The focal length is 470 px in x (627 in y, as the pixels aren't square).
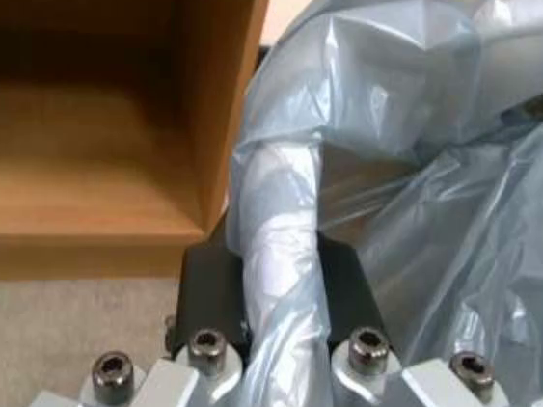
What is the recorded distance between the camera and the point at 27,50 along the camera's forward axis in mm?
583

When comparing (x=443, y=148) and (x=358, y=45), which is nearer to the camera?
(x=358, y=45)

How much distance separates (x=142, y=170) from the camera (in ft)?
1.718

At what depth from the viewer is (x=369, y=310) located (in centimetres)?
10.9

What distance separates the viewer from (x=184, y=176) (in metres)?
0.539

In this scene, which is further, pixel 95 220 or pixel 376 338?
pixel 95 220

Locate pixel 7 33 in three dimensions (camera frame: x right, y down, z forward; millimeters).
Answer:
(-351, -170, 592)

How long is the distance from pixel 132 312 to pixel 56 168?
143mm

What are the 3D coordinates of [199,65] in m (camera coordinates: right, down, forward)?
(-0.083, -0.117, 0.529)

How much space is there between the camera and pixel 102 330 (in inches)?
18.60

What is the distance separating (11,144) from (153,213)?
168 mm

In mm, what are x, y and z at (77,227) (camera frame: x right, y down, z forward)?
(-193, 17, 449)

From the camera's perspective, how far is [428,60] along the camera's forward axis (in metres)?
0.138

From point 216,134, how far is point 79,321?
0.671 feet

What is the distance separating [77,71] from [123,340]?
28.1cm

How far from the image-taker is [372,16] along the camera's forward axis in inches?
5.15

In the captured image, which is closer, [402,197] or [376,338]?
[376,338]

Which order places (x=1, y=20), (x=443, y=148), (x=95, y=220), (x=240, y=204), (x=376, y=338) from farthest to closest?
(x=1, y=20) → (x=95, y=220) → (x=443, y=148) → (x=240, y=204) → (x=376, y=338)

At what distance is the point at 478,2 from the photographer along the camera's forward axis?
0.452ft

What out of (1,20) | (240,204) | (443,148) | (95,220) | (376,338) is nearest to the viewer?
(376,338)

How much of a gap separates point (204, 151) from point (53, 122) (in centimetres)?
18.5

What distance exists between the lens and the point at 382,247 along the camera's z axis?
16.9 cm
